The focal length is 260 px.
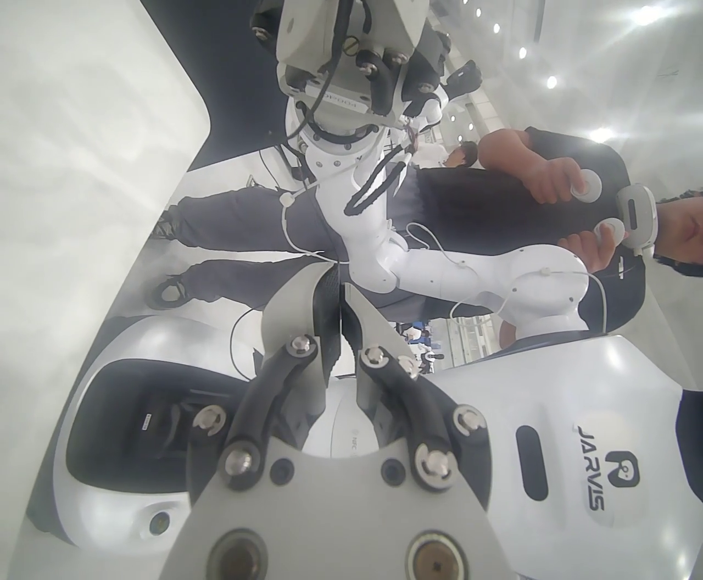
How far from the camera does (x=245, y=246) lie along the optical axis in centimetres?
91.2

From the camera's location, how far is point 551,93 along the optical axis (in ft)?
13.079

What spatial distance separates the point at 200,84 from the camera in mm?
488

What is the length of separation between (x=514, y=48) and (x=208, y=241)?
20.941 ft

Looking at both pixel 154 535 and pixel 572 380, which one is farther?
pixel 154 535

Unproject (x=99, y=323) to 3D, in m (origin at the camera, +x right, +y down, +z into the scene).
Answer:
(-0.246, 0.034, 0.254)

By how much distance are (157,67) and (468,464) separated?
537 mm

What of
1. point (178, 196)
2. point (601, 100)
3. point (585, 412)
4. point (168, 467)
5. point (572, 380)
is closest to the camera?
point (585, 412)

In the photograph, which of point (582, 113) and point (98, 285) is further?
point (582, 113)

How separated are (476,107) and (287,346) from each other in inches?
262.80

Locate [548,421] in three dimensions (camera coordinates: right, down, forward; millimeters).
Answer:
(219, 140, 265)

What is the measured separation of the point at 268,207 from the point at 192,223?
0.319m

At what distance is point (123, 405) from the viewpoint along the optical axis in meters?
0.618

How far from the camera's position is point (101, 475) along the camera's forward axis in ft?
1.703

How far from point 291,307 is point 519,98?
6.432 m

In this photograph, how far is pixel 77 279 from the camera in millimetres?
239

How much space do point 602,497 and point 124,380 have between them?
2.871 feet

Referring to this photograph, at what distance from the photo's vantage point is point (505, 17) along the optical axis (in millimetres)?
4181

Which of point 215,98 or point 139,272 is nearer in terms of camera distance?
point 215,98

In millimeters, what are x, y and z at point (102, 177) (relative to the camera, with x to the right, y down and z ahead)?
(-260, -122, 268)

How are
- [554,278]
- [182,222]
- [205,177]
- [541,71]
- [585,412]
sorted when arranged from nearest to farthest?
[585,412] → [554,278] → [182,222] → [205,177] → [541,71]

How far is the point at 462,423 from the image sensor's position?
70 millimetres

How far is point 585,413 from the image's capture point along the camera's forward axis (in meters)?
0.252
